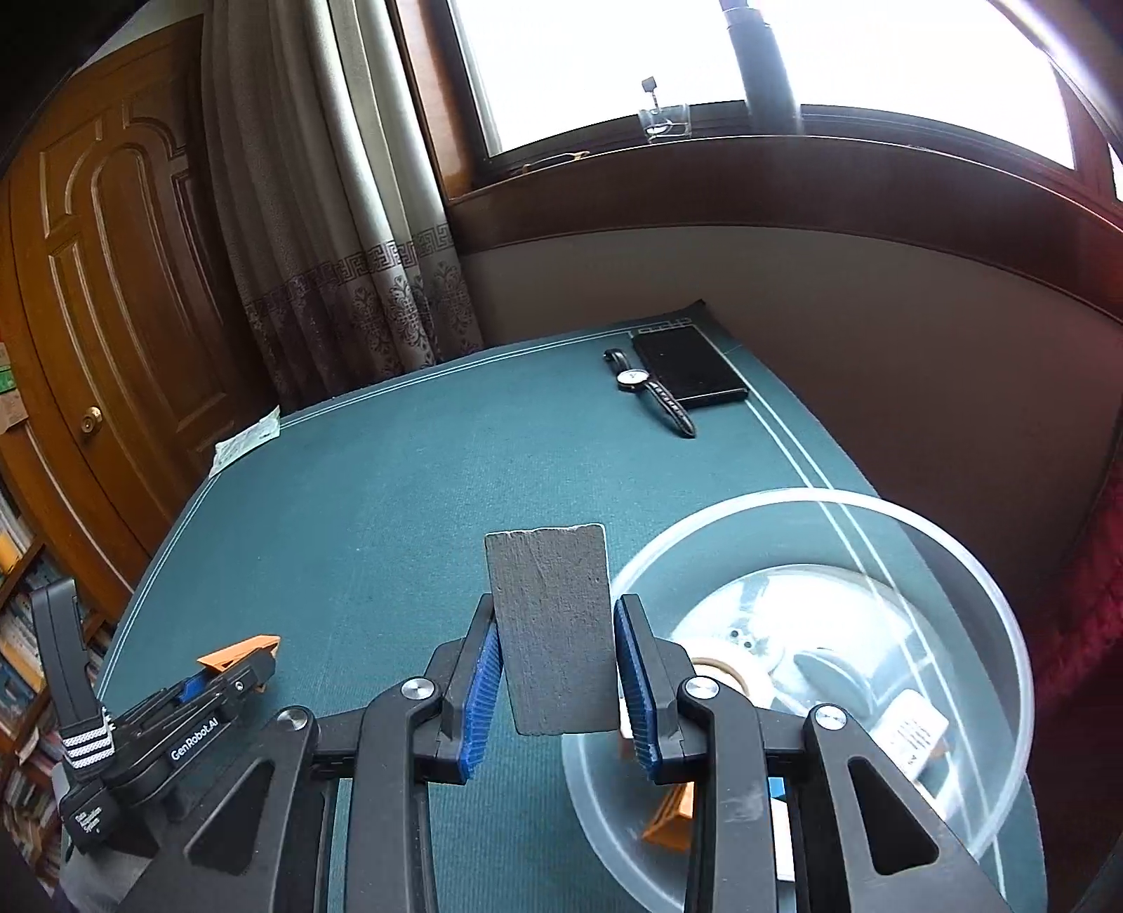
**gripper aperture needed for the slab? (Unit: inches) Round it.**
1 in or so.

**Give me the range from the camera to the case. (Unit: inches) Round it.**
16 in from the camera.

